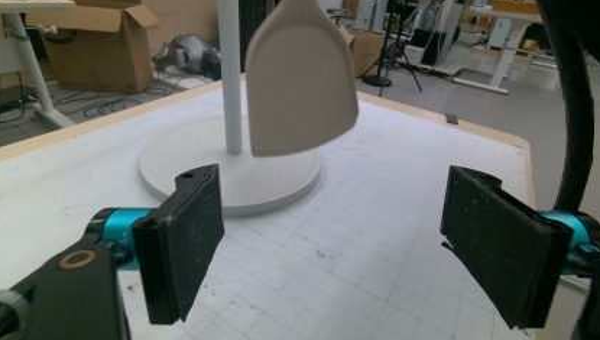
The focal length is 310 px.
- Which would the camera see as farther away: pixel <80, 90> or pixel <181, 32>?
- Pixel <181, 32> sits farther back.
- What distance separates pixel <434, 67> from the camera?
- 12 ft from the camera.
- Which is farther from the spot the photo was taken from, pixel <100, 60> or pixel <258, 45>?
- My answer is pixel <100, 60>.
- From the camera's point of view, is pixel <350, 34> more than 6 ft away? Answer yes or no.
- Yes
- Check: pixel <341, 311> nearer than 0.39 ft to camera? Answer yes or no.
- No
